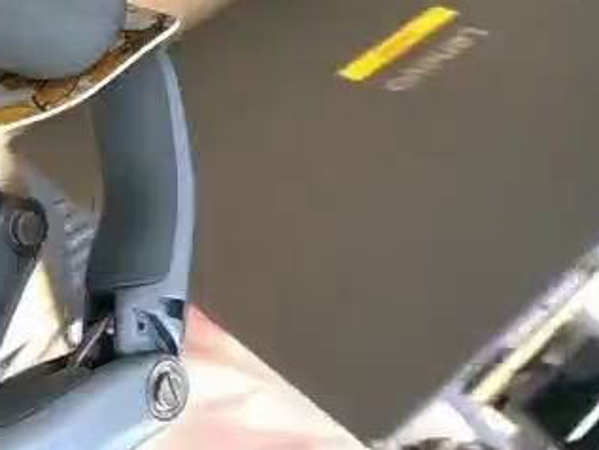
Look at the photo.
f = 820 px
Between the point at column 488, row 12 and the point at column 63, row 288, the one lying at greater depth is the point at column 63, row 288.
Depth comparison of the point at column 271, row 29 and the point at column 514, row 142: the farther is the point at column 271, row 29.
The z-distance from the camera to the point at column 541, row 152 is 0.355m.
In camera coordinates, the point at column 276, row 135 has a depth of 0.385m.
